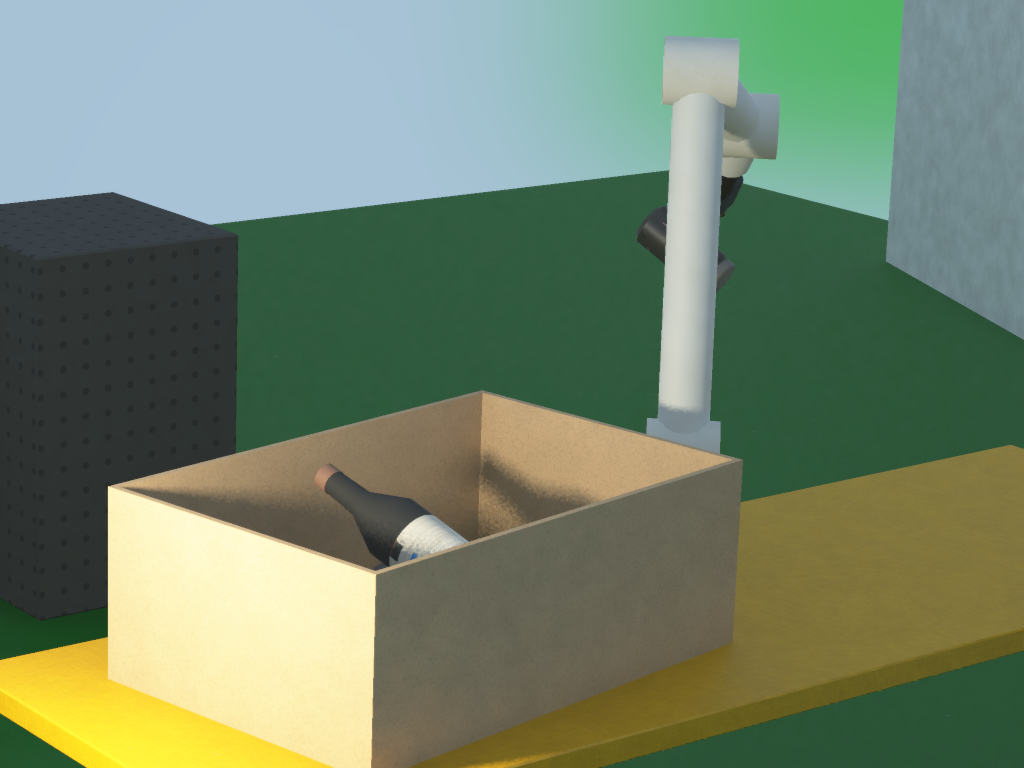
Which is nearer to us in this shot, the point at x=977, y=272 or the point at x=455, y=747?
The point at x=455, y=747.
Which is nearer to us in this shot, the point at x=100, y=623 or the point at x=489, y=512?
The point at x=489, y=512.
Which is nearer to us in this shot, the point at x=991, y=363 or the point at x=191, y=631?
The point at x=191, y=631.
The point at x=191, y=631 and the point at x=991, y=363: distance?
4.41 m.
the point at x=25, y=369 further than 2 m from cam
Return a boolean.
True
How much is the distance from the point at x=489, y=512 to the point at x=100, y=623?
1.76 m.
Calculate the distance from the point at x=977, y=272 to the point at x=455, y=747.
4.91 m.
